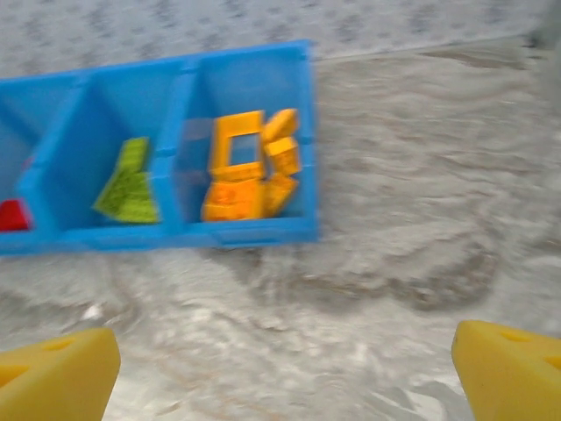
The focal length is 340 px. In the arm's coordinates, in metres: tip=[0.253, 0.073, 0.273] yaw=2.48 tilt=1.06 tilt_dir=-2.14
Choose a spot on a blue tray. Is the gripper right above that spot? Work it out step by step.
Blue tray: pixel (67, 123)
Where the gripper would land: (332, 413)
Offset right in the picture ≈ -0.280 m
Offset up in the picture ≈ 0.296 m
Picture right, in the arm's axes = (cos(yaw), sin(yaw)) = (cos(2.48), sin(2.48)) = (-0.789, 0.614)
Picture up, in the arm's axes = (-sin(yaw), cos(yaw)) = (-0.614, -0.789)
Move = offset right × picture right + offset up × picture up = -0.280 × (-0.789, 0.614) + 0.296 × (-0.614, -0.789) = (0.039, -0.405) m
Target = tip + move = (0.253, 0.073) + (0.039, -0.405) = (0.292, -0.332) m
Length of the move = √(0.039² + (-0.405)²) = 0.407 m
Lined up (within 0.02 m)? 0.407 ≥ 0.02, so no
